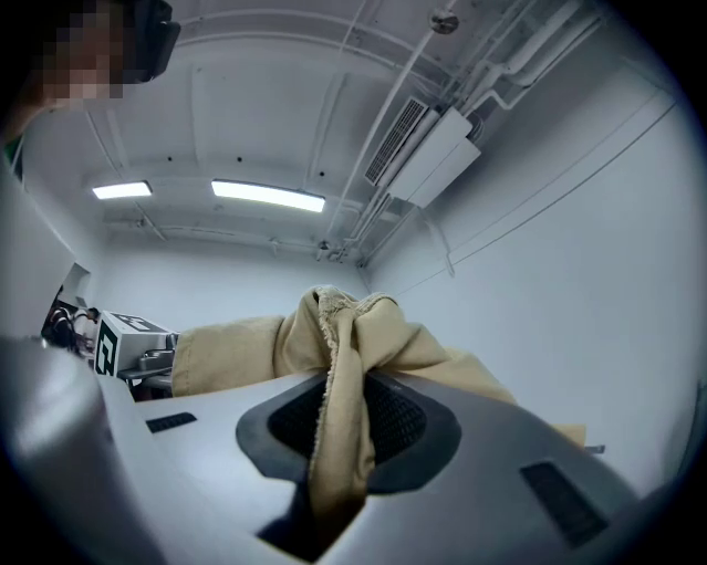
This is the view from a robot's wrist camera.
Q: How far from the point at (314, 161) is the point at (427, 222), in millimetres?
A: Looks like 1523 mm.
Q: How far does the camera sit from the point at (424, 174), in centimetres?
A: Roughly 134.7 cm.
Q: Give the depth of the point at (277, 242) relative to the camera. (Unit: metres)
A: Roughly 2.375 m.
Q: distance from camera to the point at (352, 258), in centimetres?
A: 318.9 cm or so.
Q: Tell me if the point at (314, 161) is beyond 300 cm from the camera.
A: nope
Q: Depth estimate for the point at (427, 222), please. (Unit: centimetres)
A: Approximately 182.8 cm.
